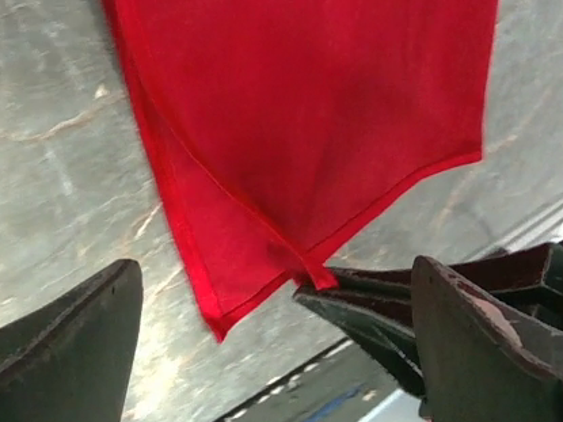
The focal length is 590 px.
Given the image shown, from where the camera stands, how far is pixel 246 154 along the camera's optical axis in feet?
0.864

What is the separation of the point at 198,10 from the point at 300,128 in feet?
0.298

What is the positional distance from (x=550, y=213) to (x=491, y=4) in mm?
435

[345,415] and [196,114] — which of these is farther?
[345,415]

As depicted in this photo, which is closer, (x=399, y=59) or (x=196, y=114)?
(x=196, y=114)

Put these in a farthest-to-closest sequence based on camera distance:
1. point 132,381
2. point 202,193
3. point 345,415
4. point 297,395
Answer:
1. point 345,415
2. point 297,395
3. point 132,381
4. point 202,193

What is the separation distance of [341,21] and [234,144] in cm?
7.7

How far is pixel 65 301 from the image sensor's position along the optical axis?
4.34 inches

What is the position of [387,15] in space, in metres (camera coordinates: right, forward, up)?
(0.053, 0.292, 0.098)

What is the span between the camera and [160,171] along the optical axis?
0.759ft

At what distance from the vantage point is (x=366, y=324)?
0.922 feet

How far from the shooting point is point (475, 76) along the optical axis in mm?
383

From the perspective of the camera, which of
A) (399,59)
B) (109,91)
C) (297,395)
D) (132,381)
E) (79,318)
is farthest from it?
(297,395)

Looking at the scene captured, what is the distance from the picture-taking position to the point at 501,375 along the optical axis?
88 millimetres

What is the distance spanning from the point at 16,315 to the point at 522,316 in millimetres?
181

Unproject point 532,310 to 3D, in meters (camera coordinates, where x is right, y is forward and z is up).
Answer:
(0.095, 0.223, -0.037)

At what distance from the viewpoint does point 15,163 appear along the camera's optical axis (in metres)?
0.189

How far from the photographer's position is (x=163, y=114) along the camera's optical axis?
0.707 feet

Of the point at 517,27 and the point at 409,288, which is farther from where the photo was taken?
the point at 517,27

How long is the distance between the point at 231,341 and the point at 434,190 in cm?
20.0

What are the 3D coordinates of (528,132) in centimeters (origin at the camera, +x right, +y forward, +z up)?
(22.6, 53.4, 7.2)

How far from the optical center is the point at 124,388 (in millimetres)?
133

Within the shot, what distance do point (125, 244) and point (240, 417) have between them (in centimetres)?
17.6
